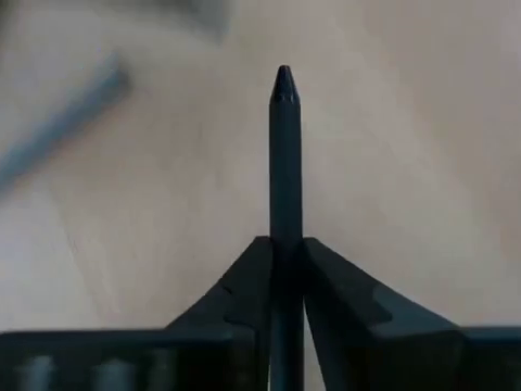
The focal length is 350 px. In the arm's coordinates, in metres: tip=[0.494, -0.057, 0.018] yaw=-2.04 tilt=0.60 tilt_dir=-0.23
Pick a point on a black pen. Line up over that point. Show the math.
Black pen: at (284, 152)
Going straight down, the gripper lands at: (289, 254)
Offset right in the picture ≈ -0.001 m
Offset up in the picture ≈ 0.029 m
Picture right, in the arm's axes = (cos(yaw), sin(yaw)) = (cos(-2.04), sin(-2.04)) = (-0.452, -0.892)
Picture up, in the arm's axes = (-sin(yaw), cos(yaw)) = (0.892, -0.452)
Move = offset right × picture right + offset up × picture up = -0.001 × (-0.452, -0.892) + 0.029 × (0.892, -0.452) = (0.026, -0.012) m
New position = tip + move = (0.494, -0.057) + (0.026, -0.012) = (0.520, -0.069) m
Length of the move = √(0.026² + (-0.012)²) = 0.029 m
Lined up before moving (within 0.02 m)? 0.029 ≥ 0.02, so no
